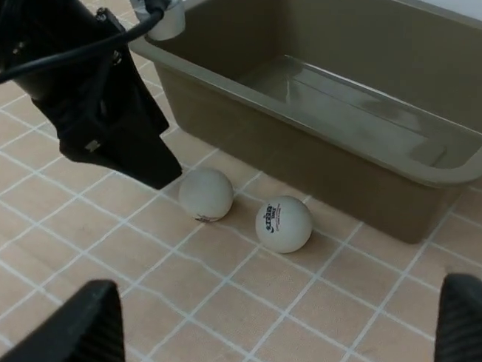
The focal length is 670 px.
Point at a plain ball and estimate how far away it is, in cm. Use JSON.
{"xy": [205, 197], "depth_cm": 48.1}
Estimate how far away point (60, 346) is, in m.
0.092
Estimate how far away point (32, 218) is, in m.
0.500
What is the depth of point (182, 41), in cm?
59.2
